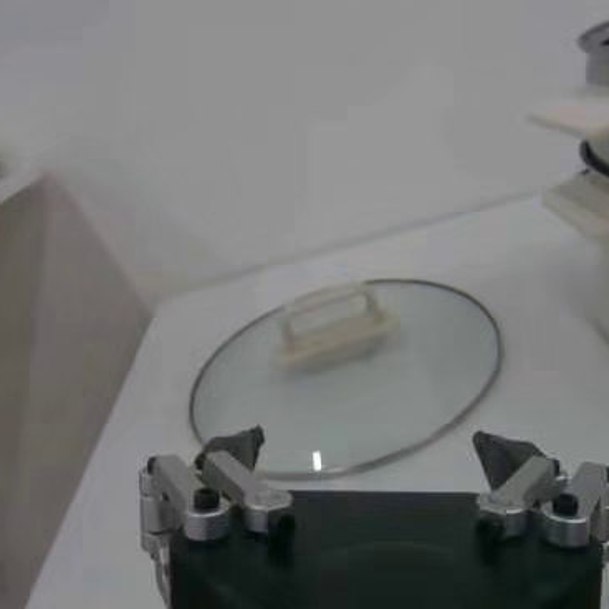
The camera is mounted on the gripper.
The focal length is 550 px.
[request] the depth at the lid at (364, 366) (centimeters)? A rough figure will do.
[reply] 47 cm
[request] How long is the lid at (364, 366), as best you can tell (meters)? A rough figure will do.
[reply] 0.27 m
